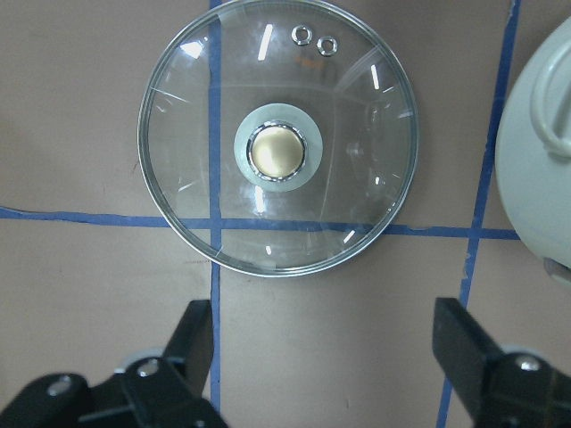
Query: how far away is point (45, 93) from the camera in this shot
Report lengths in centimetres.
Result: Approx. 34.7 centimeters.
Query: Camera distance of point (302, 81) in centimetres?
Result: Approx. 34.7 centimeters.
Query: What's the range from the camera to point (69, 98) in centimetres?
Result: Approx. 34.8 centimeters.
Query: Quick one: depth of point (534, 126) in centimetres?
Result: Approx. 24.2 centimeters.
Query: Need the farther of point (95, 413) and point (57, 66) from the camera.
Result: Point (57, 66).
